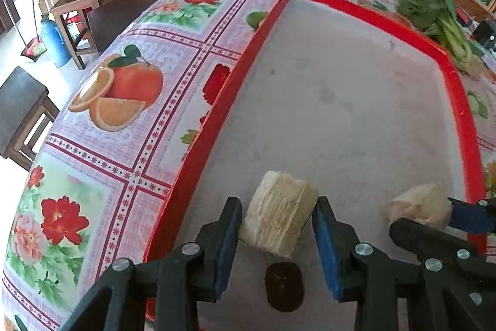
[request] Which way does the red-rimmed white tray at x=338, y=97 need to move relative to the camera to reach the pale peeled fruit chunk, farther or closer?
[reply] closer
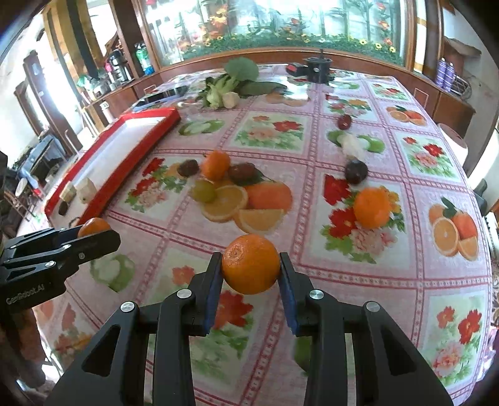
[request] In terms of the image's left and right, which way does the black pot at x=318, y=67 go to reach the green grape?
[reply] left
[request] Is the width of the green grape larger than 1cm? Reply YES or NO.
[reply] YES
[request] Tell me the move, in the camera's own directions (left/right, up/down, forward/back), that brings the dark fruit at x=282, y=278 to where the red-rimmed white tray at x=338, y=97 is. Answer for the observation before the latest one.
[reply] right 4.6cm, up 10.6cm, forward 7.3cm
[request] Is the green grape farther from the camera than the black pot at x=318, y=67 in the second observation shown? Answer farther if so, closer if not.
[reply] closer
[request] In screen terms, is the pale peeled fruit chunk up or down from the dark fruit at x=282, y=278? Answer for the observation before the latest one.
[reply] up
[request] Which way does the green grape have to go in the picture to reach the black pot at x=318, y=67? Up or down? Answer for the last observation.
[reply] up
